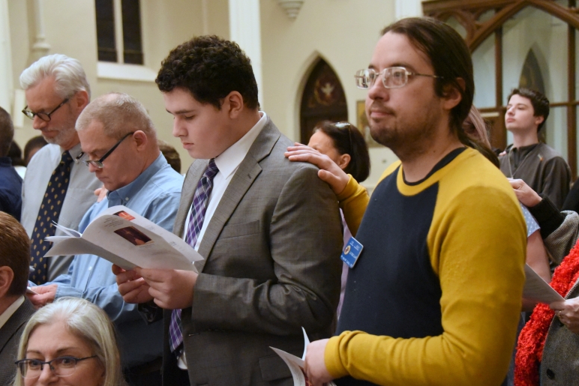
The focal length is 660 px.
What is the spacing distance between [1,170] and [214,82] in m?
1.91

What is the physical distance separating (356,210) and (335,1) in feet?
30.6

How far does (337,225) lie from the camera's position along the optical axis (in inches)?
73.4

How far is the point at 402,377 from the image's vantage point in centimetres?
129

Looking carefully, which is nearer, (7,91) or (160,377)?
(160,377)

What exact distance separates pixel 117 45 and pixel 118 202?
9388 mm

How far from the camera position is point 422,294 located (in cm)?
134

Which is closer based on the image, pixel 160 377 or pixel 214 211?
pixel 214 211

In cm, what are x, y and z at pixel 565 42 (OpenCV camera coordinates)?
(363, -198, 870)

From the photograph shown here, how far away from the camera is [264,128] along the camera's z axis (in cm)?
202

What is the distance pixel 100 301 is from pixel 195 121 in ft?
2.30

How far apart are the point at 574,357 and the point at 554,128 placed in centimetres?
724

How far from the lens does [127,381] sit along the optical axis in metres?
2.26

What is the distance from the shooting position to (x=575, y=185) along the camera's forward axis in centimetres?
450

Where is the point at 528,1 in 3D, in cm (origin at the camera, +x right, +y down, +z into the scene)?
(318, -255, 882)

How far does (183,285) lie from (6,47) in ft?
23.4

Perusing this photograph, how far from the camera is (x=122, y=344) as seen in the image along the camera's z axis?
2.23 metres

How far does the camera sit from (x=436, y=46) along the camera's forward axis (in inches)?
54.8

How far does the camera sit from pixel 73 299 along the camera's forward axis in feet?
6.78

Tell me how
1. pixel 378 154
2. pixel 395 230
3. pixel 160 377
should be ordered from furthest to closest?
pixel 378 154 > pixel 160 377 > pixel 395 230

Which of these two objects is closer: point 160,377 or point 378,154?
point 160,377

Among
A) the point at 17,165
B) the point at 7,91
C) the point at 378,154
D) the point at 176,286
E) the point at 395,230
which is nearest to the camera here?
the point at 395,230

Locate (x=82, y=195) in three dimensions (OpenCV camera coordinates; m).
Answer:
(-0.92, 0.01, 2.94)
